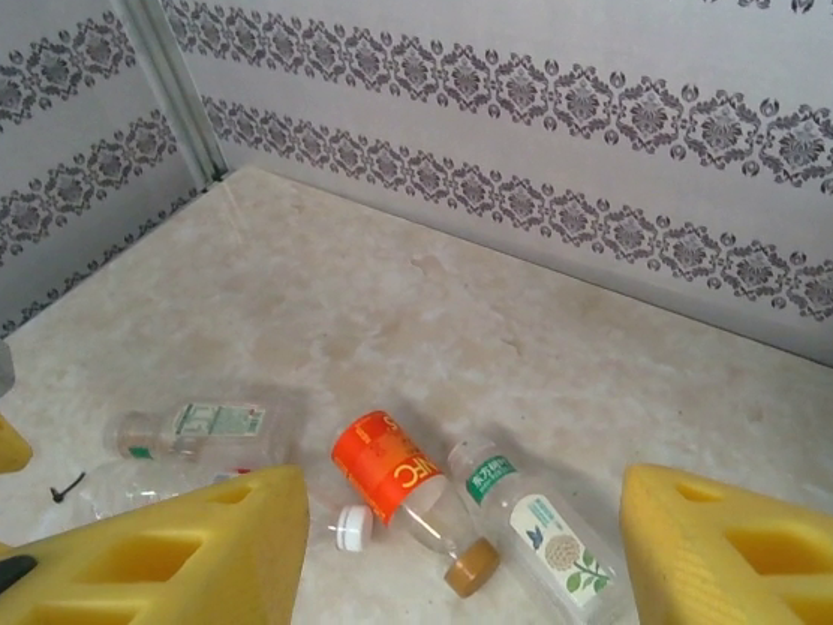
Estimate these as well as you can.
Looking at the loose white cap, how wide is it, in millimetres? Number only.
28
